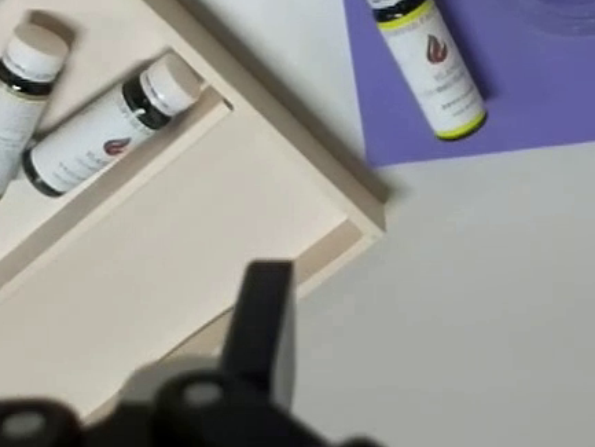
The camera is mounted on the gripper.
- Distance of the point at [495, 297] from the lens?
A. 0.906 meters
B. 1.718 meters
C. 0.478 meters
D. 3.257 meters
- C. 0.478 meters
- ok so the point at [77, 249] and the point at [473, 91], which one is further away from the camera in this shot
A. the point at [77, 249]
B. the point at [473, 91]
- A. the point at [77, 249]
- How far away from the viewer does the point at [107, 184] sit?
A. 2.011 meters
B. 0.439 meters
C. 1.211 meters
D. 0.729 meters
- B. 0.439 meters
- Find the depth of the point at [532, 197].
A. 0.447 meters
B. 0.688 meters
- A. 0.447 meters
